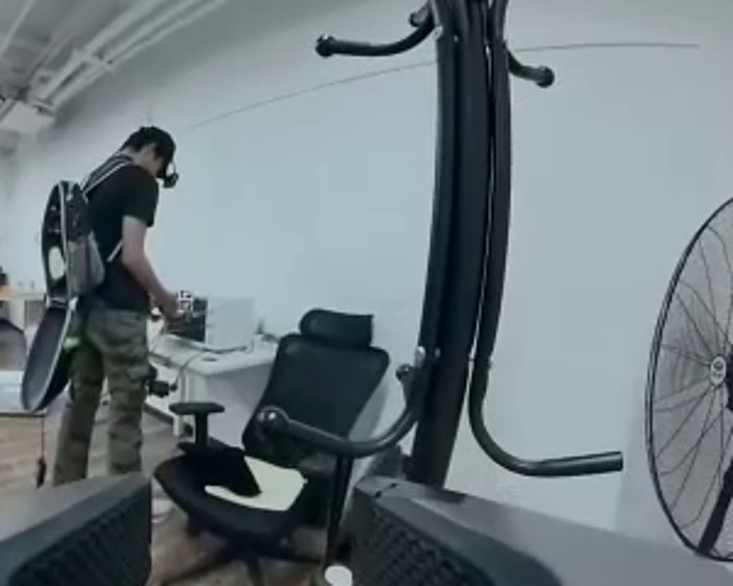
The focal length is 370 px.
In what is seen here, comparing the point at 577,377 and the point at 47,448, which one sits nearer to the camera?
the point at 577,377

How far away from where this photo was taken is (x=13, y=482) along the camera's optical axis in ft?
3.733

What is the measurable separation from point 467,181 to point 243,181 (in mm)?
1981

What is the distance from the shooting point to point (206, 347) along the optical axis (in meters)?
1.575

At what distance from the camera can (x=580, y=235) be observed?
132.1cm

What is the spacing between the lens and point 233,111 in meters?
2.033

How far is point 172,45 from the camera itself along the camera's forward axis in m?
2.343

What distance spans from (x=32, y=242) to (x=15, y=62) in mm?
2371

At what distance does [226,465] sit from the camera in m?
1.111

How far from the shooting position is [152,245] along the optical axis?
7.635ft

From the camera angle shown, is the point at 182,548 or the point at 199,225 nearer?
the point at 182,548

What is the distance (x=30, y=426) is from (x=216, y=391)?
1.447m

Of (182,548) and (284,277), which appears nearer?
(182,548)

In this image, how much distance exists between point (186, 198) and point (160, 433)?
163.4 centimetres

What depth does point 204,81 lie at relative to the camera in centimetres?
215.5

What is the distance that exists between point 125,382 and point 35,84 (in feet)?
11.834

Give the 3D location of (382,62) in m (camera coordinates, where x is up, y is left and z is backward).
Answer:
(1.107, -0.128, -1.659)

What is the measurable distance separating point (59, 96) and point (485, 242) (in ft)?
12.861

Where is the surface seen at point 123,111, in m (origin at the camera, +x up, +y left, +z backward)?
(1.690, 2.065, -2.589)

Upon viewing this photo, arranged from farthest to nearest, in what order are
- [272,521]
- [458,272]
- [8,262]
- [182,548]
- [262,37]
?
1. [8,262]
2. [262,37]
3. [182,548]
4. [272,521]
5. [458,272]

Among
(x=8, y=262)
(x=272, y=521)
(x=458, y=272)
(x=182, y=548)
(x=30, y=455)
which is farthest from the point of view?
(x=8, y=262)

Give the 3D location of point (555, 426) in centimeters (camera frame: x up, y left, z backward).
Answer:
(-47.2, -71.2, -132.2)

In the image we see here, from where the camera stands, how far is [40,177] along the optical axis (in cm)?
350.9
